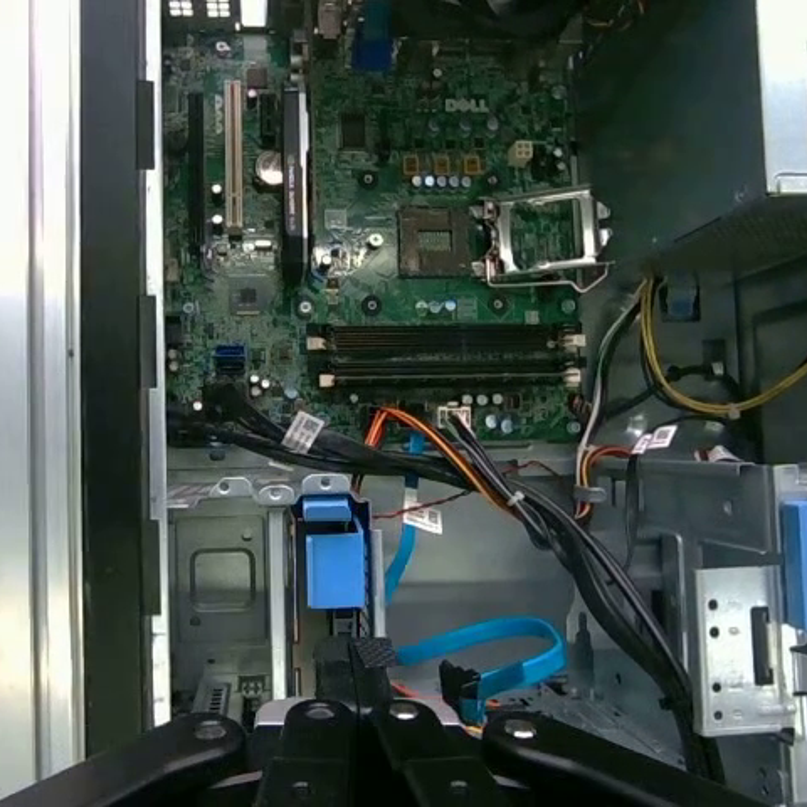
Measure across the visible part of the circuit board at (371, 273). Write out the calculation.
Physical size ≈ 19.9 cm
Opposite edges: (371, 74), (371, 406)
Size in the image = 406 - 74 = 332 px
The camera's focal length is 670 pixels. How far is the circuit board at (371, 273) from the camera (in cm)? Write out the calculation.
Depth = focal length × physical size / size in the image = 670 × 19.9 / 332 = 40.2 cm
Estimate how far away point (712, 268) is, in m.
0.37
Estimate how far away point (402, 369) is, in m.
0.38
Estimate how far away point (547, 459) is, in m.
0.40
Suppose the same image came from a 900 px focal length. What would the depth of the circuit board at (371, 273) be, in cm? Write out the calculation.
Depth = focal length × physical size / size in the image = 900 × 19.9 / 332 = 53.9 cm
